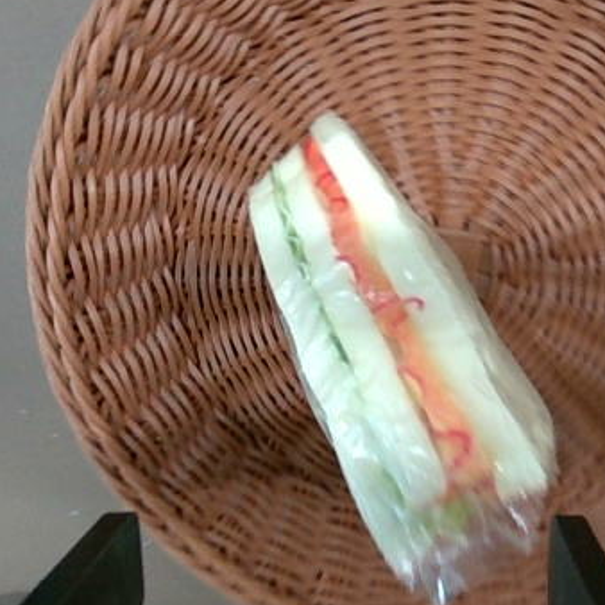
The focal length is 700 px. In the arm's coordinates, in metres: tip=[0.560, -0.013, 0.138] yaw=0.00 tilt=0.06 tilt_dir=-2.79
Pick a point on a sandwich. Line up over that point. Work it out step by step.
Sandwich: at (398, 366)
Where the gripper would land: (366, 460)
Offset right in the image ≈ 0.009 m
Offset up in the image ≈ 0.027 m
Image right, in the arm's axes = (cos(yaw), sin(yaw)) = (cos(0.00), sin(0.00)) = (1.000, 0.000)
Image up, in the arm's axes = (-sin(yaw), cos(yaw)) = (0.000, 1.000)
Move = offset right * image right + offset up * image up = 0.009 * (1.000, 0.000) + 0.027 * (0.000, 1.000) = (0.009, 0.027) m
New position = tip + move = (0.560, -0.013) + (0.009, 0.027) = (0.569, 0.014) m
Length of the move = sqrt(0.009^2 + 0.027^2) = 0.028 m
Lined up before moving (within 0.02 m)? 0.028 >= 0.02, so no
